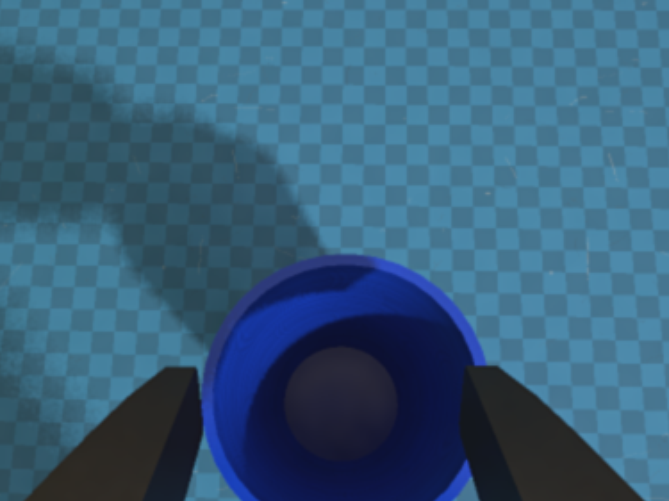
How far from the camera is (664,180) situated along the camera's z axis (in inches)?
11.27

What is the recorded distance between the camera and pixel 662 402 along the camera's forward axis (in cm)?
26.1

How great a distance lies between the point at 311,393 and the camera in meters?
0.257

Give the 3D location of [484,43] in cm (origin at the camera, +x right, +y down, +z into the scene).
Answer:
(7.0, -9.5, 30.4)

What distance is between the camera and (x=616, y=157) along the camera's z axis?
0.949ft

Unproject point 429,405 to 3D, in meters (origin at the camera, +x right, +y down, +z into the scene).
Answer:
(0.032, 0.052, 0.208)

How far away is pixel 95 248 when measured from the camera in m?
0.278

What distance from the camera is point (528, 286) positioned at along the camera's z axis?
274mm

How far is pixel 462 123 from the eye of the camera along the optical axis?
29.3cm

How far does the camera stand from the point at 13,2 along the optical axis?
0.310m
